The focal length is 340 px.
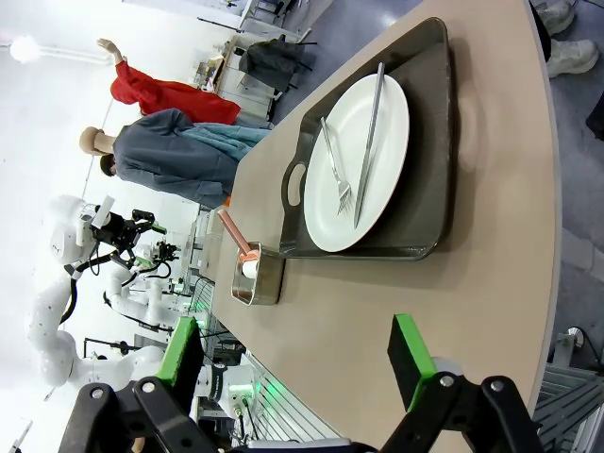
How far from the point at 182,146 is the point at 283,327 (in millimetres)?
1440

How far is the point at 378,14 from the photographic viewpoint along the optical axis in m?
2.28

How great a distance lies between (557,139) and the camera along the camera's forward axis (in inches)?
8.43

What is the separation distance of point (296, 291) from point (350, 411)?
0.25 metres

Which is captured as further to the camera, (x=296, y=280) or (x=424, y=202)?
(x=296, y=280)

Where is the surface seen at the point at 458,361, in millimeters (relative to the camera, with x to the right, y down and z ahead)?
(134, 112, 262)

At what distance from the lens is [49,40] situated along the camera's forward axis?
3.49 meters

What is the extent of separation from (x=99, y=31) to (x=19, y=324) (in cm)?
429.1

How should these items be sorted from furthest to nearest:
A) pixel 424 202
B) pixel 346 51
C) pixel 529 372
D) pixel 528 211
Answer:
pixel 346 51
pixel 424 202
pixel 528 211
pixel 529 372

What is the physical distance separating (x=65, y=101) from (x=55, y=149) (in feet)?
2.42

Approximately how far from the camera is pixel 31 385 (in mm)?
3417

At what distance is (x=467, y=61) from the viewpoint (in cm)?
31.4

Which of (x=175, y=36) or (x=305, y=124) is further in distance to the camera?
(x=175, y=36)

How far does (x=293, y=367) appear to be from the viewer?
0.54m

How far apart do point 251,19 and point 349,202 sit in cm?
452.1

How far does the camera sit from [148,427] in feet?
0.30

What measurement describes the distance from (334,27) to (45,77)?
4.21m

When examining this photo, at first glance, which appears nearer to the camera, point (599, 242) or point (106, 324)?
point (599, 242)

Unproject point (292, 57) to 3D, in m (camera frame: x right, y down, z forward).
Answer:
(-0.121, -1.923, 3.420)

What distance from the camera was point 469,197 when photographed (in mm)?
292

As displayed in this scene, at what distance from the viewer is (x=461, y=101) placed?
1.046 ft

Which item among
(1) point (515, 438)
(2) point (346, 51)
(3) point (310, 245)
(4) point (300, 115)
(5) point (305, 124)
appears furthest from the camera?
(2) point (346, 51)

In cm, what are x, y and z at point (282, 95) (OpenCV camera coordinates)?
(-26.1, -174.2, 412.7)
